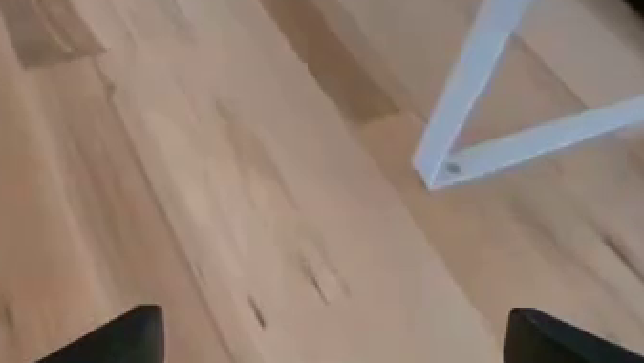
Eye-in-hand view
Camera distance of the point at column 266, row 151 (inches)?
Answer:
11.1
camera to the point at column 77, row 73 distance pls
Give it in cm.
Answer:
29.1
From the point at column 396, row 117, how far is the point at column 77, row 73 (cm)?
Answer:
15.4
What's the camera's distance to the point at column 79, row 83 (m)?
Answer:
0.287
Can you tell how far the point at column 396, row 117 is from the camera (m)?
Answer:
0.311
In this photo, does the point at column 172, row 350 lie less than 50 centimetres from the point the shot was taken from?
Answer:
yes
